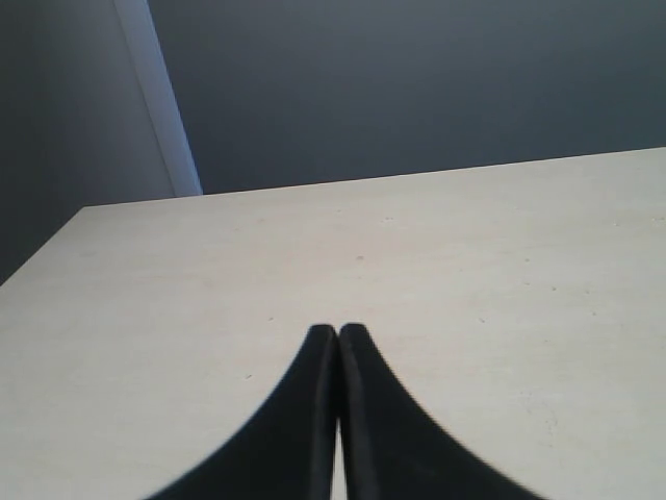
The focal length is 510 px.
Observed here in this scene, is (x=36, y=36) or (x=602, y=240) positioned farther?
(x=36, y=36)

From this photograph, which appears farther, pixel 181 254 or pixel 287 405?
pixel 181 254

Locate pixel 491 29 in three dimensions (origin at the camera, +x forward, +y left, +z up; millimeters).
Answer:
(884, -275, 337)

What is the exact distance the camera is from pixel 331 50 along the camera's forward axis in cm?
91.1

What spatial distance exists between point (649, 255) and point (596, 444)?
9.20 inches

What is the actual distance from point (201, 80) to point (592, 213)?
698 millimetres

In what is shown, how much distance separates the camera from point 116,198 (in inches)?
40.94

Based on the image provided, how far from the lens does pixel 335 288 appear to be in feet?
1.618

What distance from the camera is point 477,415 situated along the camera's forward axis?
1.122 feet

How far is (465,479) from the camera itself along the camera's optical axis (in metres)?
0.061

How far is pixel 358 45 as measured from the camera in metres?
0.905

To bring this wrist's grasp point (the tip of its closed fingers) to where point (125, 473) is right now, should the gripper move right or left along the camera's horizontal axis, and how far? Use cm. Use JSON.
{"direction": "left", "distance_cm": 13.6}

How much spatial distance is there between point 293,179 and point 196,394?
68.3cm

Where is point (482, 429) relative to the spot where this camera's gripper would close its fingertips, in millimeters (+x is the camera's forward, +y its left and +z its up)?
(211, -95, -98)

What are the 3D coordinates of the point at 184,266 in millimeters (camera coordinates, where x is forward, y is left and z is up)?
(568, 162, -43)

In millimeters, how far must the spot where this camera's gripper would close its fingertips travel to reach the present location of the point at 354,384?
30

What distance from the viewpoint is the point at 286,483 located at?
0.060 meters

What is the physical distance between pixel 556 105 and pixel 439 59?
0.238 metres

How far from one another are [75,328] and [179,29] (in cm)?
60.1

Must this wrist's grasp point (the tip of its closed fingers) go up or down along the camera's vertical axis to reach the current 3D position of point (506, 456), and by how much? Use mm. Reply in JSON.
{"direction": "down", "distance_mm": 106}

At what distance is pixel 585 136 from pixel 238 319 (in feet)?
2.638

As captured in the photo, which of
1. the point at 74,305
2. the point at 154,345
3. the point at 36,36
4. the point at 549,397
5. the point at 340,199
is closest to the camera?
the point at 549,397

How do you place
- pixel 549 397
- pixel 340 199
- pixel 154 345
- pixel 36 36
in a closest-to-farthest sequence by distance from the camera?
1. pixel 549 397
2. pixel 154 345
3. pixel 340 199
4. pixel 36 36

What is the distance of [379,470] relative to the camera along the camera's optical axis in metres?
0.065

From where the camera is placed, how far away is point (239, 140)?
1.002 m

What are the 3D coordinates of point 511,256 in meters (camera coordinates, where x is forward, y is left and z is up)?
(0.501, -0.176, -0.029)

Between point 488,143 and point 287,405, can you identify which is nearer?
point 287,405
